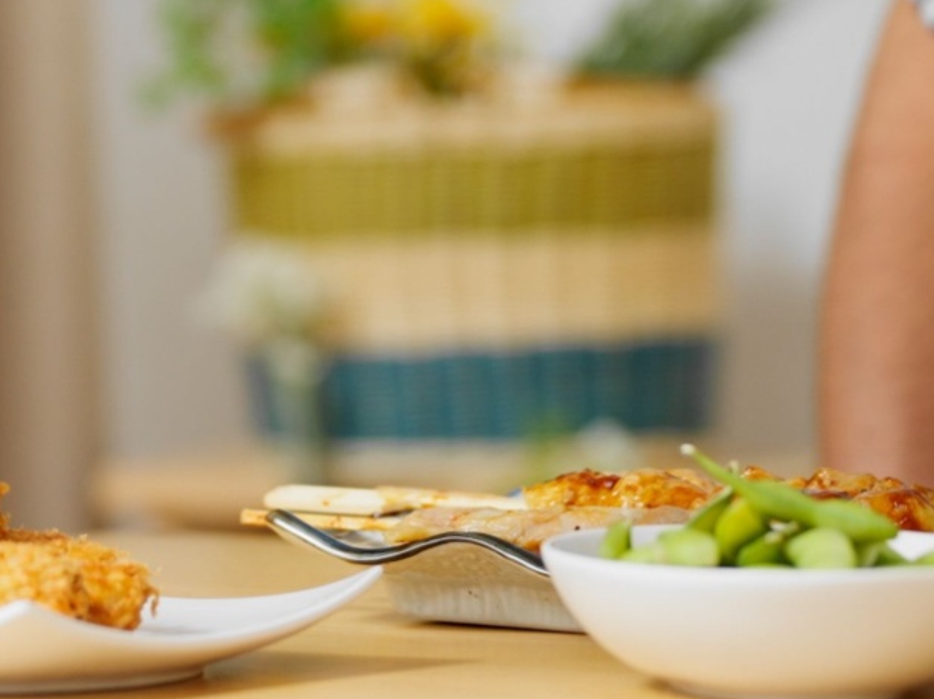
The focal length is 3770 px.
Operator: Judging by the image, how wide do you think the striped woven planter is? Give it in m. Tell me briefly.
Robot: Somewhere near 0.23 meters.
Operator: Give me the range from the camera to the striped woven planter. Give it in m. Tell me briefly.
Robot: Around 1.81 meters.
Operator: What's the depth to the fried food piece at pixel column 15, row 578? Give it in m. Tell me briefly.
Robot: Around 0.84 meters.
